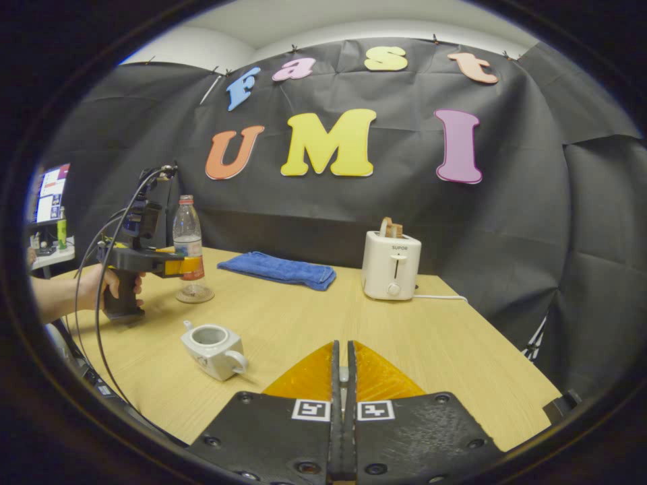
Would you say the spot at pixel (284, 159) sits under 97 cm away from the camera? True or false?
True.
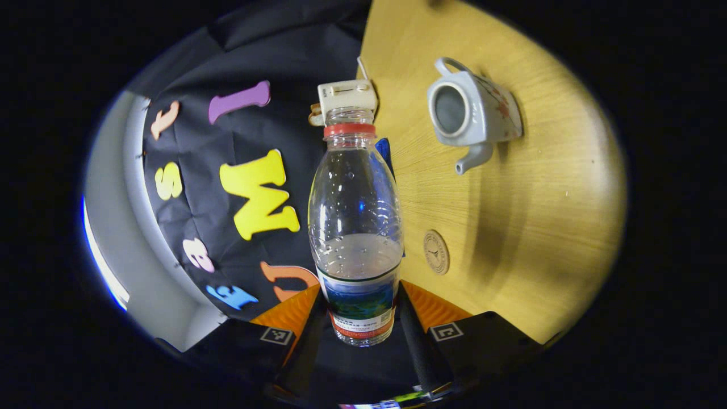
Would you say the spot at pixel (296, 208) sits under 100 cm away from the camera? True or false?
True.
